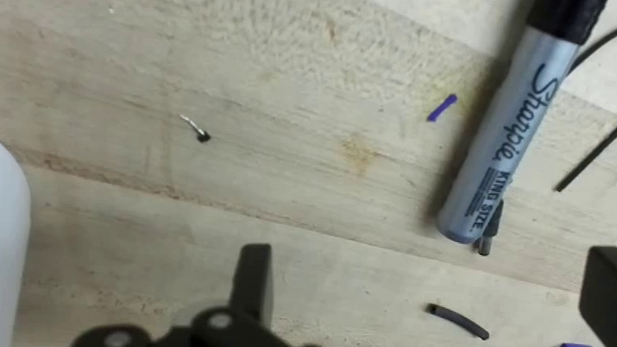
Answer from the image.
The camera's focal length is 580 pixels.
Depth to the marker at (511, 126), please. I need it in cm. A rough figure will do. Around 23 cm.
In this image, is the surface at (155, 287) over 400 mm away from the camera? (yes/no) no
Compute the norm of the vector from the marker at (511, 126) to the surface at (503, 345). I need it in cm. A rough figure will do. The distance is about 15 cm.
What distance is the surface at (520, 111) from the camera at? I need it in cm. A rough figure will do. It's 22 cm away.
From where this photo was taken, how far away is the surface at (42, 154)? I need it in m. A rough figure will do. That's 0.20 m.
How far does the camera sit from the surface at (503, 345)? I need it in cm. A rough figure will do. I'd estimate 32 cm.
